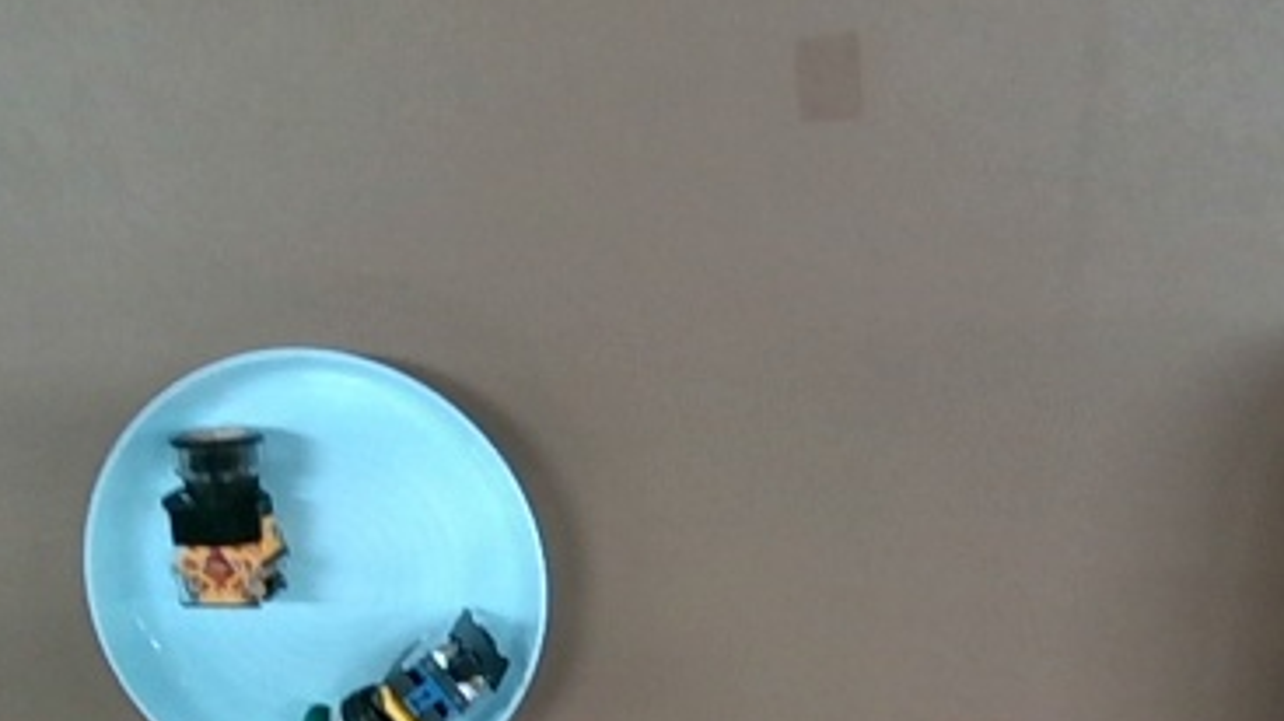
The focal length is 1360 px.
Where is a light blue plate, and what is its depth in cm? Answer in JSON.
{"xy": [407, 519], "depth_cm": 54.1}
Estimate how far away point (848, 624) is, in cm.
54.4
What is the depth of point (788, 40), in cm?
49.3
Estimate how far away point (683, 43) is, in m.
0.495
